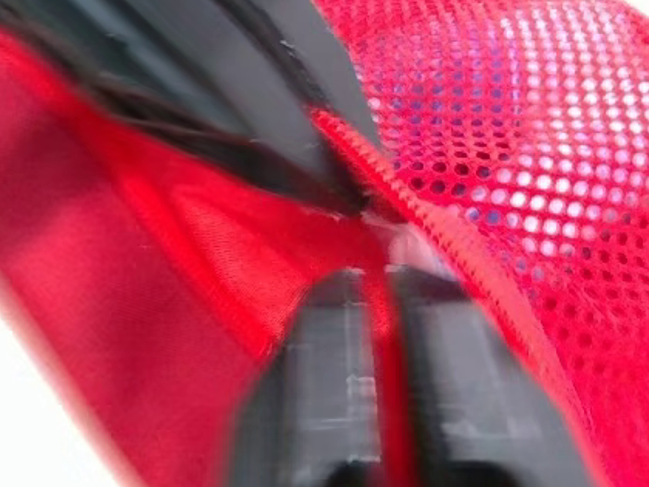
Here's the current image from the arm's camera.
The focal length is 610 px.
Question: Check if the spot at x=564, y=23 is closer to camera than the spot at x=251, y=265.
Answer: no

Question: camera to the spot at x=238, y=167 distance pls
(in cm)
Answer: 9.8

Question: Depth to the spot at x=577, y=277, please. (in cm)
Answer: 11.5

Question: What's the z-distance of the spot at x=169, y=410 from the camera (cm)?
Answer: 11.3

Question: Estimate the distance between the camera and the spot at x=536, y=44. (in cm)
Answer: 14.3

